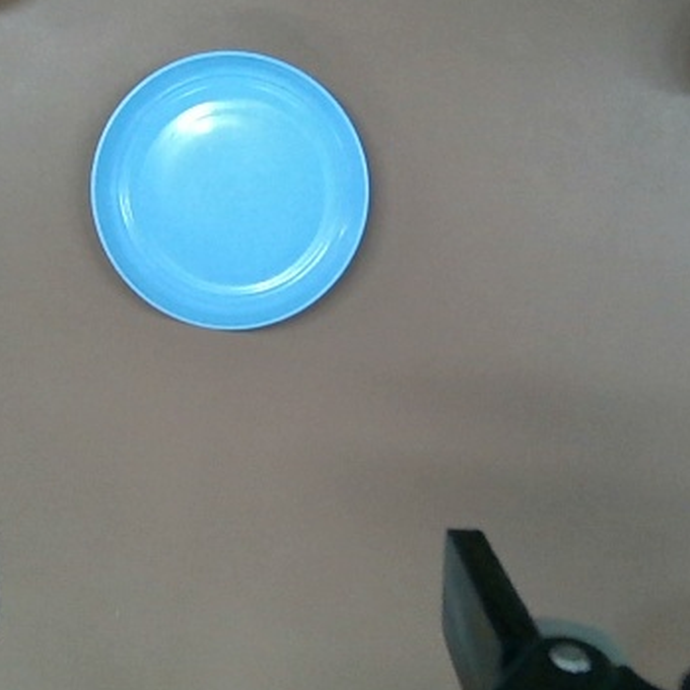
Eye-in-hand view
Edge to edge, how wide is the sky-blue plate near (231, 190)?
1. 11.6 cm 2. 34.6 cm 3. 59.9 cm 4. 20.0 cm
4
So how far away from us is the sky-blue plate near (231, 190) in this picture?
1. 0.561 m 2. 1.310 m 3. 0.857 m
1
